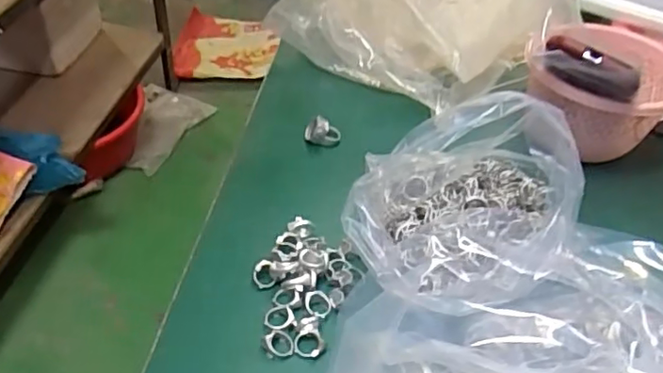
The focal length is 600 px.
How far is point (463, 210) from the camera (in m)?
0.362
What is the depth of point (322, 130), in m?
0.595
